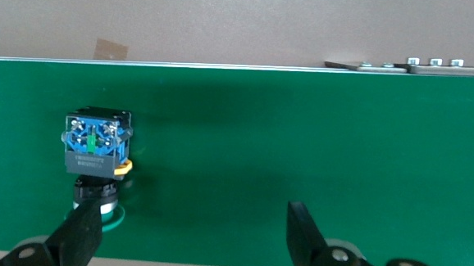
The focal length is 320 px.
Give me the side offset to the button at <97, 155>, measured from the fingertips. Answer in cm. -> 6.4 centimeters left
what depth is the button at <97, 155> at
Answer in cm. -> Roughly 19.9 centimeters
Please tell me how far I should go up or down in the gripper's own frame to center on the button at <97, 155>. Answer in cm. -> 1.7 centimeters up
